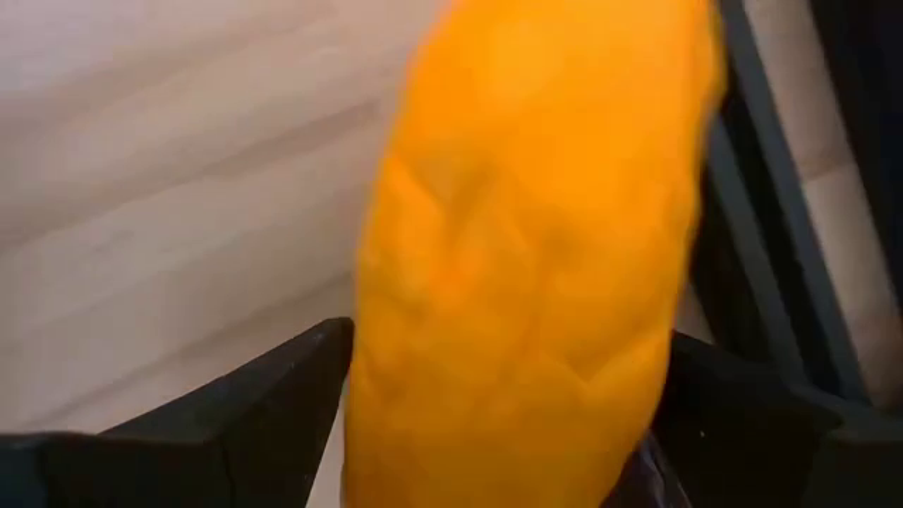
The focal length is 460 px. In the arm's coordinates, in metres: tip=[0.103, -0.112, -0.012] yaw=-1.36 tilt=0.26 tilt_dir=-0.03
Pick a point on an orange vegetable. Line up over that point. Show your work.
Orange vegetable: pixel (529, 254)
Going straight down, the gripper lands at: (492, 335)
Error right in the picture ≈ 0.000 m
Error up in the picture ≈ 0.024 m
Picture right, in the arm's axes = (cos(yaw), sin(yaw)) = (cos(-1.36), sin(-1.36)) = (0.209, -0.978)
Picture up, in the arm's axes = (-sin(yaw), cos(yaw)) = (0.978, 0.209)
Move = error right · picture right + error up · picture up = 0.000 · (0.209, -0.978) + 0.024 · (0.978, 0.209) = (0.023, 0.005) m
Target = tip + move = (0.103, -0.112) + (0.023, 0.005) = (0.126, -0.107) m
Length of the move = √(0.023² + 0.005²) = 0.024 m
Lined up to begin with (within 0.02 m)? 0.024 ≥ 0.02, so no
